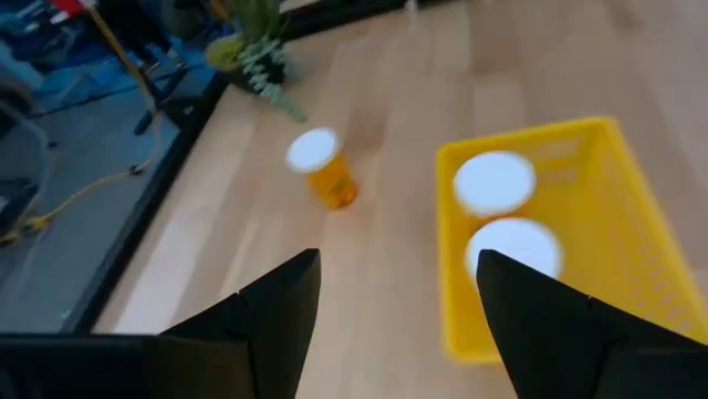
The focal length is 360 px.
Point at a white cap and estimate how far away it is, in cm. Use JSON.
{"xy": [495, 177], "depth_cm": 22.8}
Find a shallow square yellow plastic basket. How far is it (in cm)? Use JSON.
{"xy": [593, 203], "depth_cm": 25.7}
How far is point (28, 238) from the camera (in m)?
2.309
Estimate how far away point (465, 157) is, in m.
0.269
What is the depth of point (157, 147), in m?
2.437
